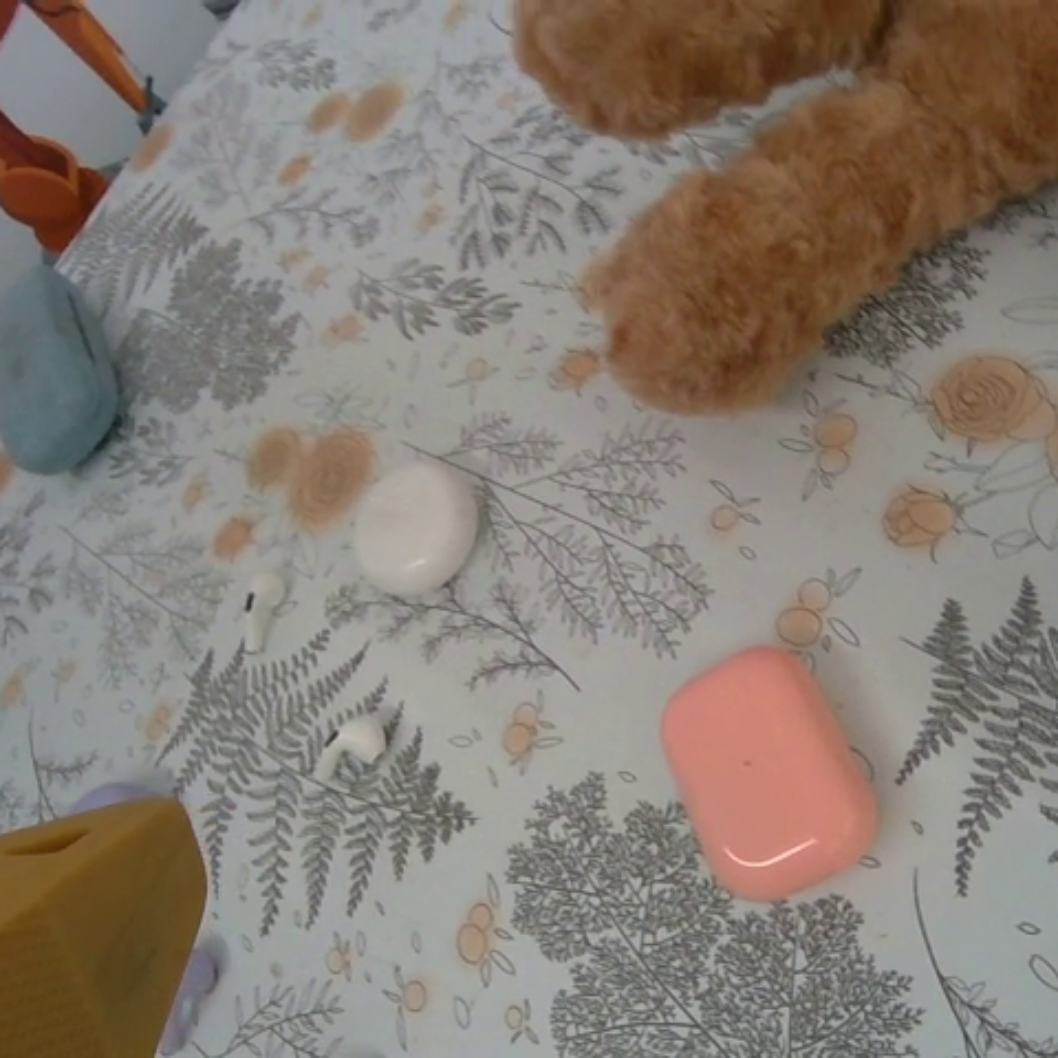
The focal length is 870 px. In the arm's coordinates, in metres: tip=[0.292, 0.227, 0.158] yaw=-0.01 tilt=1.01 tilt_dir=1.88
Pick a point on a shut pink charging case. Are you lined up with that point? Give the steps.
Shut pink charging case: at (765, 772)
Spot straight below the gripper: (907, 908)
Gap right in the picture ≈ -0.025 m
Gap up in the picture ≈ 0.031 m
Picture right, in the arm's axes = (cos(yaw), sin(yaw)) = (cos(-0.01), sin(-0.01)) = (1.000, -0.010)
Picture up, in the arm's axes = (-sin(yaw), cos(yaw)) = (0.010, 1.000)
Move = gap right * picture right + gap up * picture up = -0.025 * (1.000, -0.010) + 0.031 * (0.010, 1.000) = (-0.025, 0.031) m
Target = tip + move = (0.292, 0.227) + (-0.025, 0.031) = (0.267, 0.258) m
Length of the move = sqrt((-0.025)^2 + 0.031^2) = 0.040 m
Lined up (within 0.02 m)? 0.040 >= 0.02, so no
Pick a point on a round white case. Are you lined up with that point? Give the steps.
Round white case: at (415, 527)
Spot straight below the gripper: (907, 908)
Gap right in the picture ≈ -0.144 m
Gap up in the picture ≈ 0.125 m
Picture right, in the arm's axes = (cos(yaw), sin(yaw)) = (cos(-0.01), sin(-0.01)) = (1.000, -0.010)
Picture up, in the arm's axes = (-sin(yaw), cos(yaw)) = (0.010, 1.000)
Move = gap right * picture right + gap up * picture up = -0.144 * (1.000, -0.010) + 0.125 * (0.010, 1.000) = (-0.143, 0.126) m
Target = tip + move = (0.292, 0.227) + (-0.143, 0.126) = (0.149, 0.353) m
Length of the move = sqrt((-0.143)^2 + 0.126^2) = 0.191 m
Lined up (within 0.02 m)? 0.191 >= 0.02, so no
